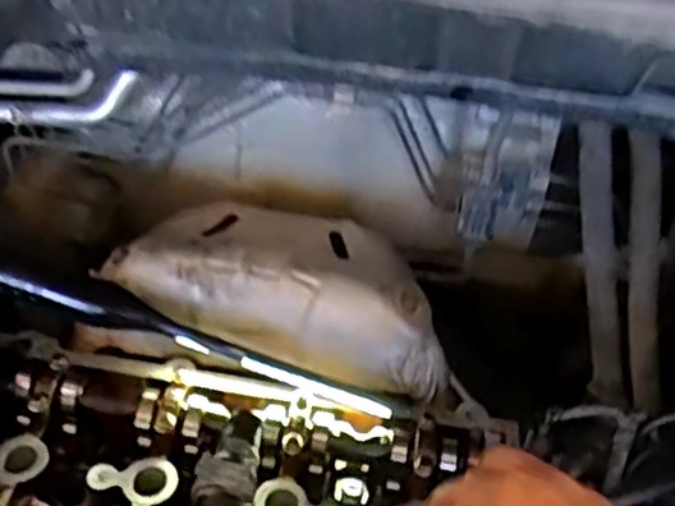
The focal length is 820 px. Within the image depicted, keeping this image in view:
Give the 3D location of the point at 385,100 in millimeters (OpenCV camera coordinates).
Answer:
(42, -133, 714)

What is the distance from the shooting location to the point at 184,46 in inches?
21.64

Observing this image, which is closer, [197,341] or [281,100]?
[197,341]

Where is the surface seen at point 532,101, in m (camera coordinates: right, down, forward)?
(0.129, -0.100, 0.539)

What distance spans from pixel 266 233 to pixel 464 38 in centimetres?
26.1

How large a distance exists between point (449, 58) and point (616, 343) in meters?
0.336

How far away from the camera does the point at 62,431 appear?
0.617 metres

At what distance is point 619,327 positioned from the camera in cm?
71.9

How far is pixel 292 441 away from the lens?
0.579 m

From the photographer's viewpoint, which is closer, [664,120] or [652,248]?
[664,120]

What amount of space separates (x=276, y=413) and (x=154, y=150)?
0.995ft

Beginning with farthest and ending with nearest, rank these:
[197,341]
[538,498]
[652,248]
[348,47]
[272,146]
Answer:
[272,146] > [652,248] > [197,341] > [348,47] > [538,498]

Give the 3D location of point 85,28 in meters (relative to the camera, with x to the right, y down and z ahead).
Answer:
(-0.169, -0.150, 0.545)

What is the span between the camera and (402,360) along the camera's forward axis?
0.632 m

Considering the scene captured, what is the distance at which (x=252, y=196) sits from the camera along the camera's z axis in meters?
0.822

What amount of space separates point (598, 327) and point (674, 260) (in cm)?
13.7

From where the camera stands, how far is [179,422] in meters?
0.593

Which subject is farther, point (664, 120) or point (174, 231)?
point (174, 231)

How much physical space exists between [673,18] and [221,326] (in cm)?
39.5

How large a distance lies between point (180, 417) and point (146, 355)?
0.093m

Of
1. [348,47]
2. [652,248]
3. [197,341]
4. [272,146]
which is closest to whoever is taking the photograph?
[348,47]

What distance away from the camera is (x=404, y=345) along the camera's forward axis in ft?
2.059

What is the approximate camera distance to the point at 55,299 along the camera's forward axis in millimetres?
611
